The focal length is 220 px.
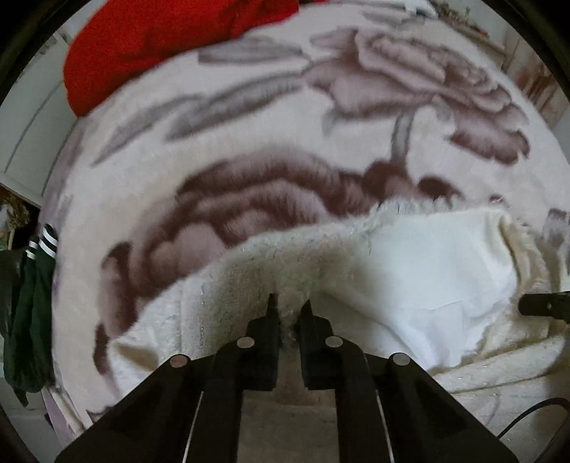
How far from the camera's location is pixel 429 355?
110mm

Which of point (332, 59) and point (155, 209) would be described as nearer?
point (155, 209)

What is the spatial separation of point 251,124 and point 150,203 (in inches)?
5.25

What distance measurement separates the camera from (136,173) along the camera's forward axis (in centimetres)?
21.0

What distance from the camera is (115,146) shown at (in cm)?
24.7

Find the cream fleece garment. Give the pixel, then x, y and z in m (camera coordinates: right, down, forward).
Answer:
[320,249], at (0.019, 0.004, 0.123)

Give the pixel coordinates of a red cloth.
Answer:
(142, 46)

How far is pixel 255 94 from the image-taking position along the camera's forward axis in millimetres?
221

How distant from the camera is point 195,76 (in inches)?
10.55

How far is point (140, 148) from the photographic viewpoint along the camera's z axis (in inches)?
8.89

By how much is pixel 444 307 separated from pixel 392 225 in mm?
69

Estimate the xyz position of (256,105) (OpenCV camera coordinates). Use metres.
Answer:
(-0.037, -0.158, 0.213)

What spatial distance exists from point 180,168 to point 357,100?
207 millimetres

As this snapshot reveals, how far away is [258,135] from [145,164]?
145mm

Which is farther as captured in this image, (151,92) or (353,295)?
(151,92)

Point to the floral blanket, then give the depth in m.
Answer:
(249,124), 0.202 m

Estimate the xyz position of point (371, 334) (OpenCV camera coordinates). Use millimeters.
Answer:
(51, 56, 118)

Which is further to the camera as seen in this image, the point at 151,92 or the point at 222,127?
the point at 151,92

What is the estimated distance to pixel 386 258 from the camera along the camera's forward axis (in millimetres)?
127

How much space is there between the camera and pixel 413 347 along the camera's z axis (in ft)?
0.370
